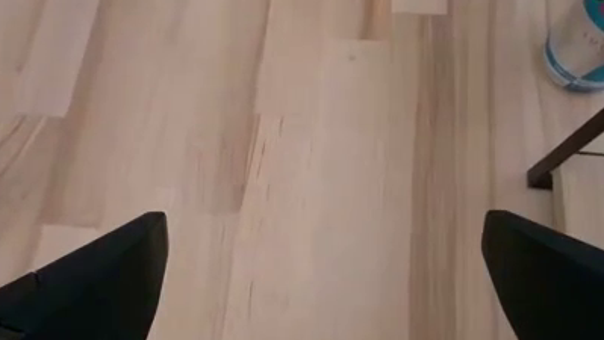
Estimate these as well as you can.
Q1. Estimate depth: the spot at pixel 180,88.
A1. About 35.5 centimeters.

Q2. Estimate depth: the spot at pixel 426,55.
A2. About 35.5 centimeters.

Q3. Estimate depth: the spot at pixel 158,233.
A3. About 9.8 centimeters.

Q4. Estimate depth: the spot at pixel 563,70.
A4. About 32.9 centimeters.

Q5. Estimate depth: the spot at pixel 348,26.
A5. About 36.5 centimeters.

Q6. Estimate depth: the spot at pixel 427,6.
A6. About 36.7 centimeters.

